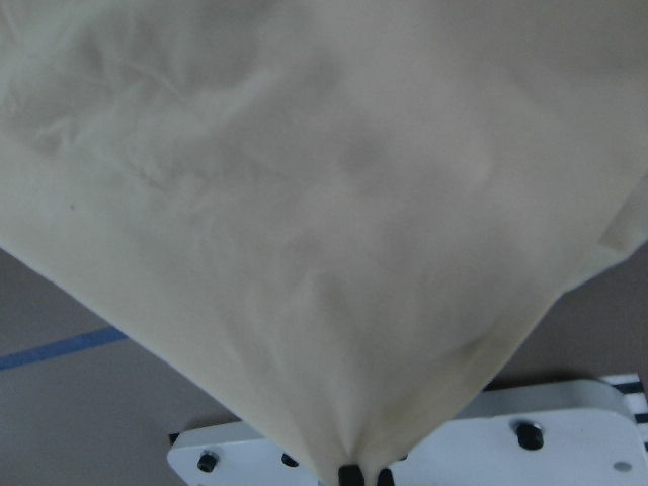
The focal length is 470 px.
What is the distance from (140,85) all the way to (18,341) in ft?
0.621

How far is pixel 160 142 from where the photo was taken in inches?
7.25

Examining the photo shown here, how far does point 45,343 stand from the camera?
0.273m

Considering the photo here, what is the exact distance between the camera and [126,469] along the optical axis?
0.330 m

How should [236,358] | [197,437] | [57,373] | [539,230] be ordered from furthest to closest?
[57,373], [197,437], [236,358], [539,230]

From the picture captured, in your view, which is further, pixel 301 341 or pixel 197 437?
pixel 197 437

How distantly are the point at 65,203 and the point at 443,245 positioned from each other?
161 mm

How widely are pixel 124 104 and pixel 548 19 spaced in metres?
0.155

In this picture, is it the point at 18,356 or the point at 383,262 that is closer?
the point at 383,262

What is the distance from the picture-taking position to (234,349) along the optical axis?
0.183 meters

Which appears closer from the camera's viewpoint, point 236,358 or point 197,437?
point 236,358

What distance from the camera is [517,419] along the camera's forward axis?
0.603 feet

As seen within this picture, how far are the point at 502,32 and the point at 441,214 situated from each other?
0.058 metres

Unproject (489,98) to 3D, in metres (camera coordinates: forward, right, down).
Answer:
(0.147, 0.052, -0.045)

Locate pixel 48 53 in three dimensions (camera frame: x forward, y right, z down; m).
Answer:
(0.194, -0.115, -0.078)

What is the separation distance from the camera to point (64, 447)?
0.338 meters

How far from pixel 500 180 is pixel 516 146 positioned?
1.2cm

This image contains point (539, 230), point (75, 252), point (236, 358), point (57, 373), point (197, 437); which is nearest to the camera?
point (539, 230)

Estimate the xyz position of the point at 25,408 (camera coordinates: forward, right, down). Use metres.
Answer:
(0.323, -0.207, 0.116)

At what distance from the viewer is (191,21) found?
6.72 inches

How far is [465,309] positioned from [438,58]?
0.272 ft

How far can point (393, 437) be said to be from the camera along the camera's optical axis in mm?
145

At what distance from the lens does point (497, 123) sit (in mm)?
148
